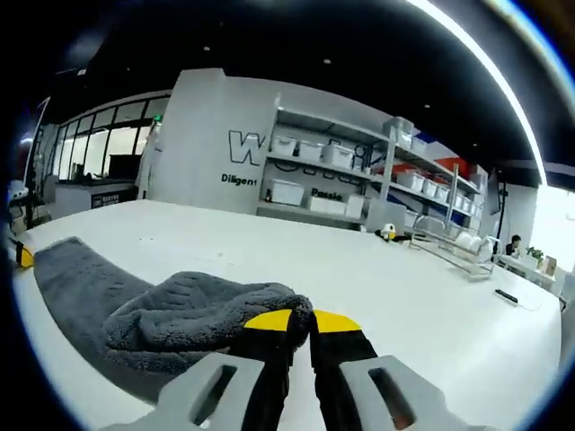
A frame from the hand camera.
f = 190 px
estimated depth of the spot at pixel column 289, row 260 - 0.47 m
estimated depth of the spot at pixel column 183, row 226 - 0.55 m
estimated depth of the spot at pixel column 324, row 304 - 0.29 m
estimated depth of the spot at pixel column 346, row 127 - 2.10 m
